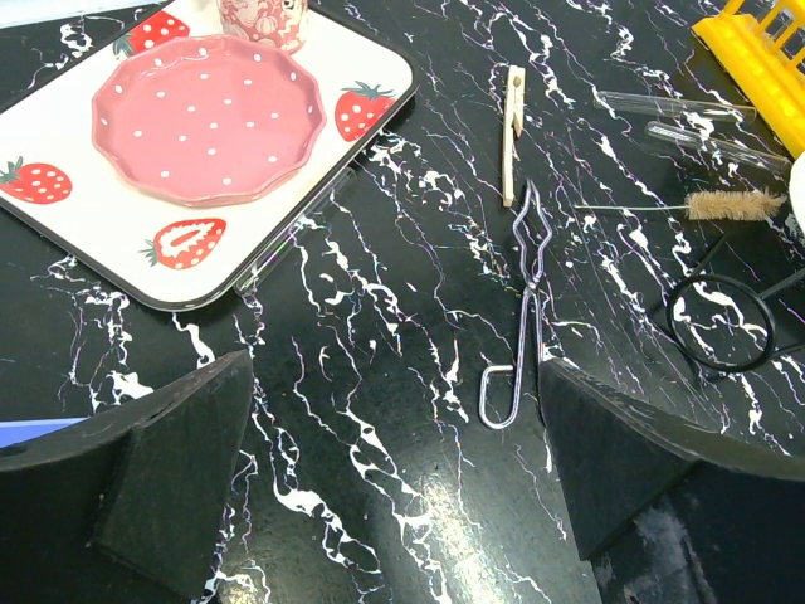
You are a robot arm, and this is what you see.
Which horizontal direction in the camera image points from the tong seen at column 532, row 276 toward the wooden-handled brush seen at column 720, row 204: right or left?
right
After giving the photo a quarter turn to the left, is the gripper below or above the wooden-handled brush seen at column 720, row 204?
below
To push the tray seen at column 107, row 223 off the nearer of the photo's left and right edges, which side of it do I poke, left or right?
right
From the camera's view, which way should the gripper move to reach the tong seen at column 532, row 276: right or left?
right
